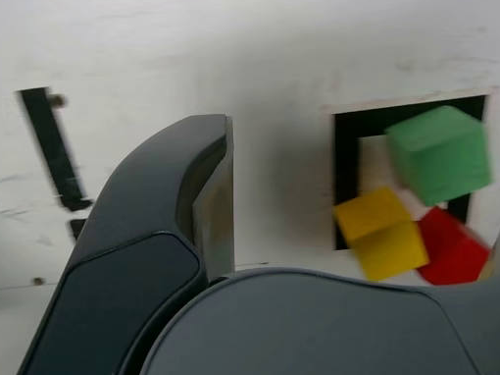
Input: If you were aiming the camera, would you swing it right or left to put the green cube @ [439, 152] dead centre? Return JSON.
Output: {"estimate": "right"}
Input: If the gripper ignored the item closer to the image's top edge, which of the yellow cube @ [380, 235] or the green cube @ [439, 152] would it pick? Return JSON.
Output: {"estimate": "the yellow cube"}
